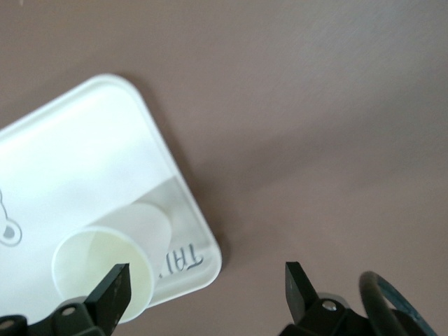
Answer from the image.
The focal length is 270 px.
### How far must I push the gripper forward so the fingertips line up with the cream bear tray near column 85, row 155?
3.9 in.

### In the photo, does the cream bear tray near column 85, row 155 appear to the left of the hand? Return a boolean.
True

